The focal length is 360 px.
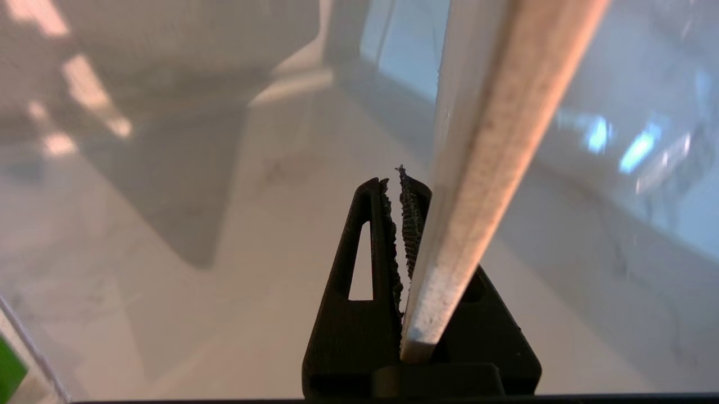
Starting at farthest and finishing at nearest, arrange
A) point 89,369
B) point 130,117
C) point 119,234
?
point 130,117
point 119,234
point 89,369

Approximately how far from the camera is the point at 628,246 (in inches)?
19.61

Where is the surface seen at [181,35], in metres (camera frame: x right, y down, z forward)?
(-0.209, -0.198, 0.420)

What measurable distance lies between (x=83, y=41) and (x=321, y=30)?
0.35m

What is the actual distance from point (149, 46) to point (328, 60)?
0.33 m

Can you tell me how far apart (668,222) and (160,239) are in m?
0.64

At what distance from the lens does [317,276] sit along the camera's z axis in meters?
0.34

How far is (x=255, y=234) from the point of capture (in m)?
0.36

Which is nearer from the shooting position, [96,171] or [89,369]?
[89,369]

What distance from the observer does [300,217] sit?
38.9 centimetres

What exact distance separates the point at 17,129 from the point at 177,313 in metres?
0.26

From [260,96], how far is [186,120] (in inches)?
4.80

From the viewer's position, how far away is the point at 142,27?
15.39 inches

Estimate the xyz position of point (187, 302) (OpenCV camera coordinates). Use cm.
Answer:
(-13.8, 7.9, 28.8)

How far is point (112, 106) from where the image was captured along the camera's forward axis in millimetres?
412

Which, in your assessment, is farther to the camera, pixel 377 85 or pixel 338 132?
pixel 377 85

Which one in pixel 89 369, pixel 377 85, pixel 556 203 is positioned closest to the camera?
pixel 89 369

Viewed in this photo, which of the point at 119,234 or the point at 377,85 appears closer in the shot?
the point at 119,234

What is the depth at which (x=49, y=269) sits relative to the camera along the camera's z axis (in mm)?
278

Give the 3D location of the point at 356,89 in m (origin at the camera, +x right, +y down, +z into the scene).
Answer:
(-0.006, -0.205, 0.650)

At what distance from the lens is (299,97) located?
57.2cm

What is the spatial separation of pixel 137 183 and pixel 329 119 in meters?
0.28

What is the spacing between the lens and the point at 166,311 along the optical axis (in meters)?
0.28
